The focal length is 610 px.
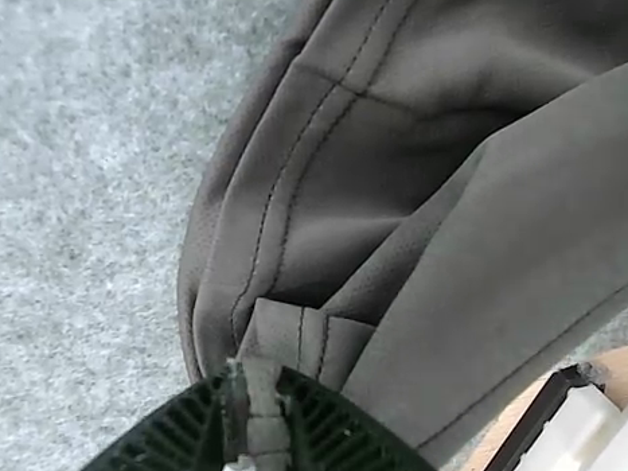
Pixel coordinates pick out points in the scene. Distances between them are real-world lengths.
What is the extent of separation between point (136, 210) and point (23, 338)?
0.048 meters

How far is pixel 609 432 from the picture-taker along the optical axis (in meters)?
0.219

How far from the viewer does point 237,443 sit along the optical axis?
0.112 meters

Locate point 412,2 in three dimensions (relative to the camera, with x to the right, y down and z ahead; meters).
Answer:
(0.023, -0.054, 0.145)

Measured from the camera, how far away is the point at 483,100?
151 millimetres

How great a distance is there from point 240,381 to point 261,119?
0.209 ft

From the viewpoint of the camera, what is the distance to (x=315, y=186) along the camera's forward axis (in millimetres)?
150

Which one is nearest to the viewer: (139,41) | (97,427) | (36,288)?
(139,41)

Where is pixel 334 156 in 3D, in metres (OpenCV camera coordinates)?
(0.005, -0.019, 0.148)

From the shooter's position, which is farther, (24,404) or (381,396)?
(24,404)

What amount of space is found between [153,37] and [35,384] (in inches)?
3.99

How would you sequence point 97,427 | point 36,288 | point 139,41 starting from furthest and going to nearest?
point 97,427 > point 36,288 > point 139,41

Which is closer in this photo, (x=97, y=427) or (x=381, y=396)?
(x=381, y=396)

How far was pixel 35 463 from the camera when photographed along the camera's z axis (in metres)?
0.183

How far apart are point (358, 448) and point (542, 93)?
0.329 ft

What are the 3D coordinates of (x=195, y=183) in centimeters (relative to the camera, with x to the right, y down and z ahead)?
(-3.0, -1.3, 15.3)

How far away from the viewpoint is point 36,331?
0.162 m

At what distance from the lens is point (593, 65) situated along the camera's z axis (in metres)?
0.154

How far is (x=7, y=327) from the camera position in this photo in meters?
0.160

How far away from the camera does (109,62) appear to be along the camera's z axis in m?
0.136

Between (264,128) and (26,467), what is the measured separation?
0.417ft

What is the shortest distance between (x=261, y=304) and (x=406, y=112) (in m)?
0.059
